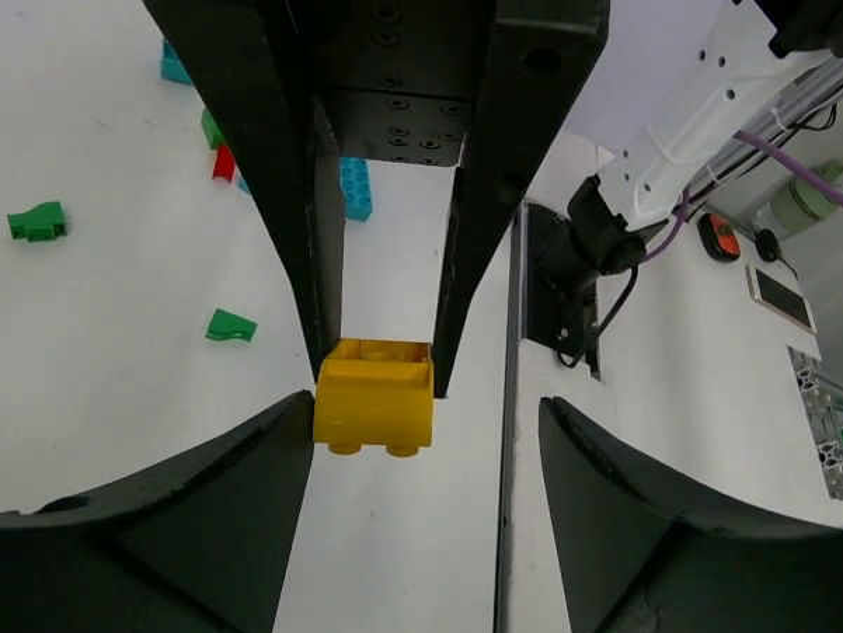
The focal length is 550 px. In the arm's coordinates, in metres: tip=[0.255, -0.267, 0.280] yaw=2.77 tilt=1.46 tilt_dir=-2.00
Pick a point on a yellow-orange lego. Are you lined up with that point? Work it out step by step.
Yellow-orange lego: at (375, 385)
Going straight down, the gripper lands at: (425, 405)
Error right in the image ~ -0.014 m
Error up in the image ~ 0.003 m
Image right, in the arm's axes = (cos(yaw), sin(yaw)) = (cos(2.77), sin(2.77)) = (-0.932, 0.363)
Image up, in the arm's axes = (-sin(yaw), cos(yaw)) = (-0.363, -0.932)
Move = error right * image right + error up * image up = -0.014 * (-0.932, 0.363) + 0.003 * (-0.363, -0.932) = (0.012, -0.008) m
Target = tip + move = (0.255, -0.267) + (0.012, -0.008) = (0.267, -0.275) m
Distance to move = sqrt(0.012**2 + (-0.008)**2) = 0.014 m
Lined up (within 0.02 m)? 0.014 < 0.02, so yes
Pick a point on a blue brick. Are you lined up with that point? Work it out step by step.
Blue brick: at (356, 200)
Going straight down, the gripper lands at: (425, 405)
Error right in the image ~ 0.032 m (measured parallel to the ground, though from here the point appears left of the landing spot)
Error up in the image ~ 0.323 m
Image right, in the arm's axes = (cos(yaw), sin(yaw)) = (cos(2.77), sin(2.77)) = (-0.932, 0.363)
Image up, in the arm's axes = (-sin(yaw), cos(yaw)) = (-0.363, -0.932)
Move = error right * image right + error up * image up = 0.032 * (-0.932, 0.363) + 0.323 * (-0.363, -0.932) = (-0.147, -0.289) m
Target = tip + move = (0.255, -0.267) + (-0.147, -0.289) = (0.108, -0.556) m
Distance to move = sqrt((-0.147)**2 + (-0.289)**2) = 0.324 m
Lined up (within 0.02 m)? 0.324 >= 0.02, so no
